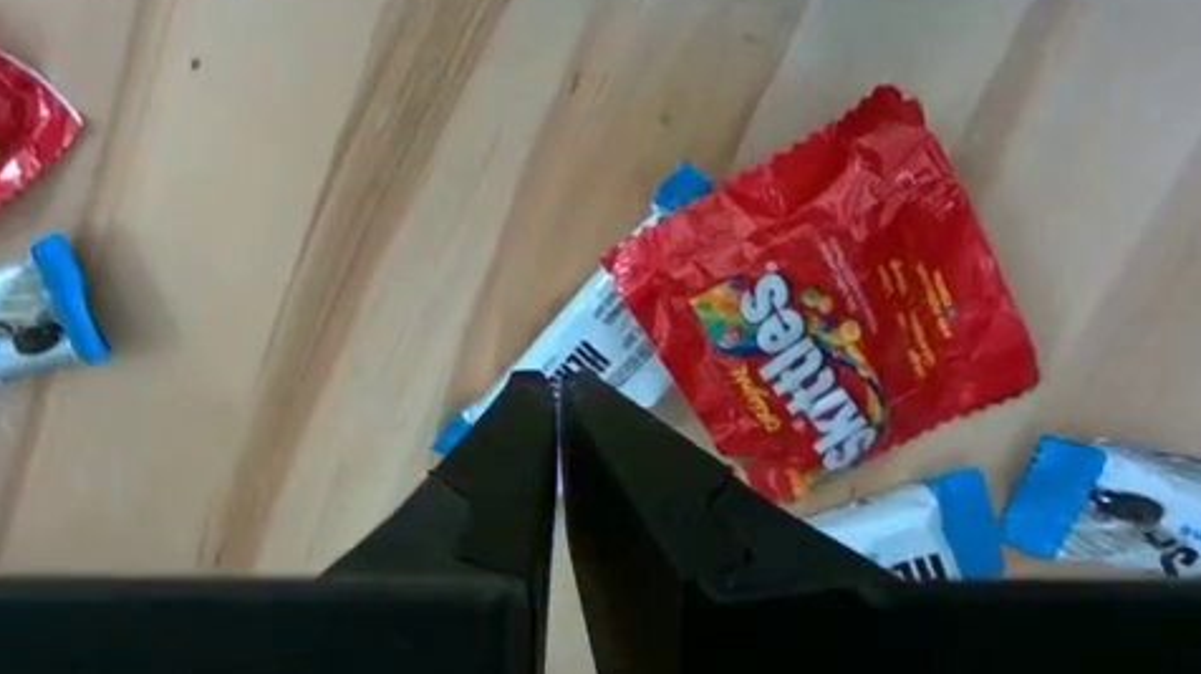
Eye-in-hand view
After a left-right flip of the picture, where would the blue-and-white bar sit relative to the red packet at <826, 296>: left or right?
Right.
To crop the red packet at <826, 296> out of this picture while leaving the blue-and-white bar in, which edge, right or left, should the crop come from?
Right.
